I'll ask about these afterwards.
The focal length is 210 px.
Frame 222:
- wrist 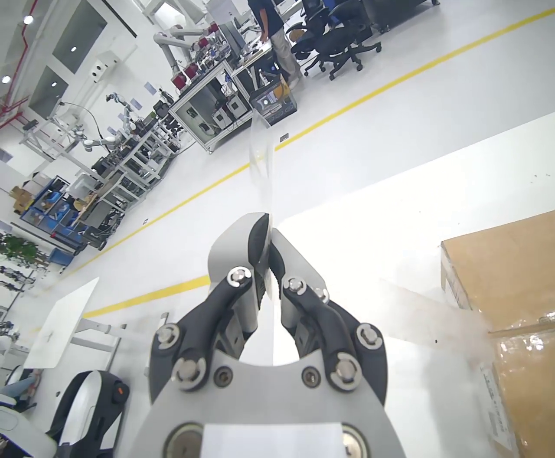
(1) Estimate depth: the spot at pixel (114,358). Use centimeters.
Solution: 192cm
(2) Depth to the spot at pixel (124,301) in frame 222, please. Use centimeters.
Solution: 244cm
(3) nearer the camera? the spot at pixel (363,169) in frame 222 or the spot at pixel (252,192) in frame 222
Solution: The spot at pixel (363,169) in frame 222
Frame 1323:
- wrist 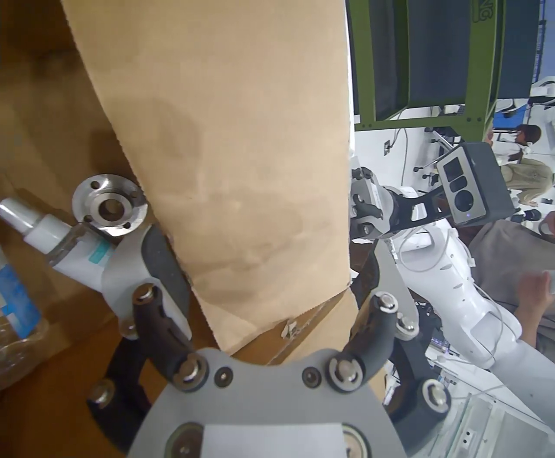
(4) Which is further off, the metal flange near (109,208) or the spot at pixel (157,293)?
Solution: The metal flange near (109,208)
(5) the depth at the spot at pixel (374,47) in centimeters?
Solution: 71cm
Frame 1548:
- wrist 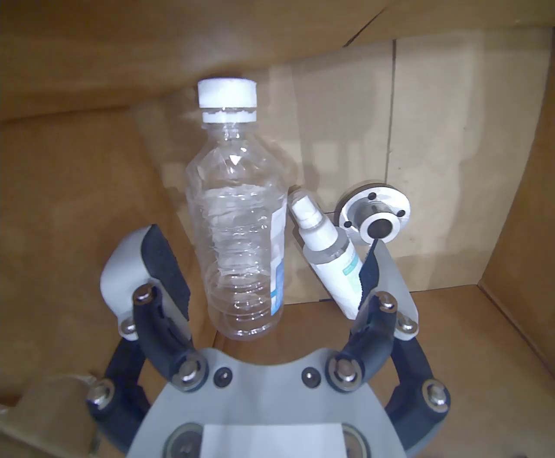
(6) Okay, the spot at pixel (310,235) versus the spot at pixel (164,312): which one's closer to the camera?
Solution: The spot at pixel (164,312)
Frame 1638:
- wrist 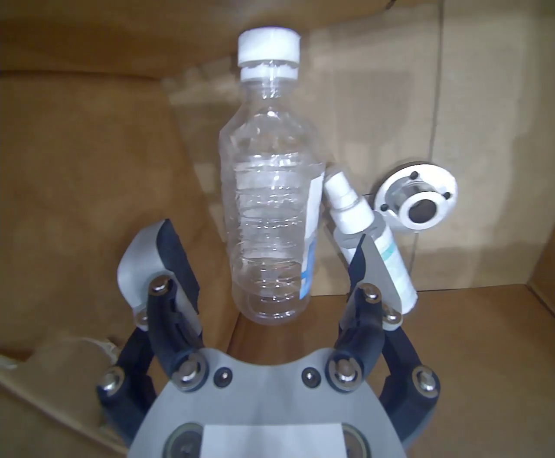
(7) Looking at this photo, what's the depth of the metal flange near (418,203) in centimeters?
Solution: 14cm
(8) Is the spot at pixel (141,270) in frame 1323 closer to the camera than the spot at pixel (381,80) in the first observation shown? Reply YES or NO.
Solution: YES
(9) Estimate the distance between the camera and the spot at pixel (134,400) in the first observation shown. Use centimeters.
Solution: 149cm
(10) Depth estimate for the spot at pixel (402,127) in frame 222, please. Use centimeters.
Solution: 156cm
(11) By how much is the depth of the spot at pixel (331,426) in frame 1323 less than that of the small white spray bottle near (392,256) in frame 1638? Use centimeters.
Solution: 12cm
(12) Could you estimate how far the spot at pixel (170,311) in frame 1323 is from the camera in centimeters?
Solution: 8cm
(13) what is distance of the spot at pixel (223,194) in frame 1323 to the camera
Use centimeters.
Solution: 11cm
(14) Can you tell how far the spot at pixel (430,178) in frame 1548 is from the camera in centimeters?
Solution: 16cm
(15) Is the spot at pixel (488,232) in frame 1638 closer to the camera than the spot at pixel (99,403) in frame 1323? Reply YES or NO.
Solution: NO
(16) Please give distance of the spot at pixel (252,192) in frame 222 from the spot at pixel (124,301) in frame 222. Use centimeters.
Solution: 204cm
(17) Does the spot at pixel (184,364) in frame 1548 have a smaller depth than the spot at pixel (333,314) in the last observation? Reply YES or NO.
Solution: YES
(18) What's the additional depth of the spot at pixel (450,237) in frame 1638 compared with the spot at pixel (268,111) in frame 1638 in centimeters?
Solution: 5cm
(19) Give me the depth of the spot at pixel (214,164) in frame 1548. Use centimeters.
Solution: 13cm
